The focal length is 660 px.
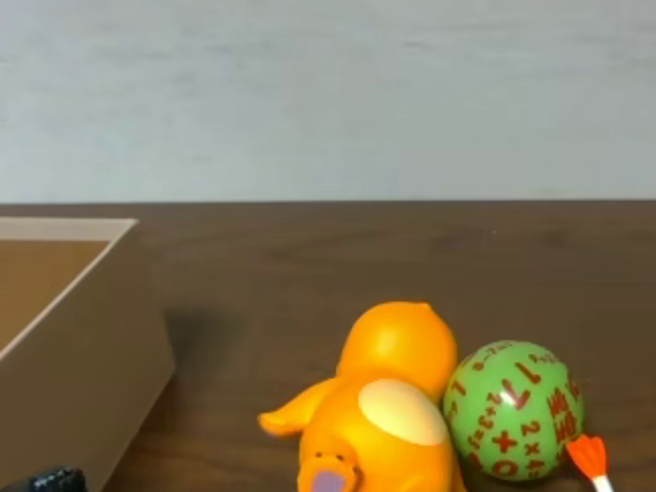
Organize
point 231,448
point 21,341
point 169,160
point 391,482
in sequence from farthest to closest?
1. point 169,160
2. point 231,448
3. point 21,341
4. point 391,482

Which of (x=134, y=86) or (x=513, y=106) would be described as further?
(x=134, y=86)

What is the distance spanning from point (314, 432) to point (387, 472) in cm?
3.5

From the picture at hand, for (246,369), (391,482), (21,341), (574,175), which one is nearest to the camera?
(391,482)

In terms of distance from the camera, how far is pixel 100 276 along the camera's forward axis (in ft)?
1.093

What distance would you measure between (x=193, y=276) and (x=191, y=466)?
8.17 inches

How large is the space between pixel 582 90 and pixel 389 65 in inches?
6.62

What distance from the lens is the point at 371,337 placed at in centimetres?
31.8

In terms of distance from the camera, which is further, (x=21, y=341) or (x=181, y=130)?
(x=181, y=130)

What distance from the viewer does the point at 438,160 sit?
1.986 feet

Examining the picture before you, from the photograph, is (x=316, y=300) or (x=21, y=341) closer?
(x=21, y=341)

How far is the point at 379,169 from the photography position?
0.617 metres

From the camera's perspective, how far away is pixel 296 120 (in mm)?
608

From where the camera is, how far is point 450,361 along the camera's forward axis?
0.316 m

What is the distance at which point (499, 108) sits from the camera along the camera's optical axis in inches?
22.70

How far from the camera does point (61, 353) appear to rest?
300mm

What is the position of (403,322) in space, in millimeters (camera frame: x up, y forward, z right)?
(-38, 320, 38)

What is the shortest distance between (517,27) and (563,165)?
130 millimetres

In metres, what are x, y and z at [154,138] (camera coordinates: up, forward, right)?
(0.099, 0.636, -0.158)

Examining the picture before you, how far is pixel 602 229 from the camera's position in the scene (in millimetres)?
537

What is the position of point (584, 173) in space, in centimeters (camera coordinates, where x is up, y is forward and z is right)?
(6.7, 59.0, 23.7)

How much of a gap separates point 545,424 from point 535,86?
37.5 cm

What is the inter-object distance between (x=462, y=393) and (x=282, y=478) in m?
0.102
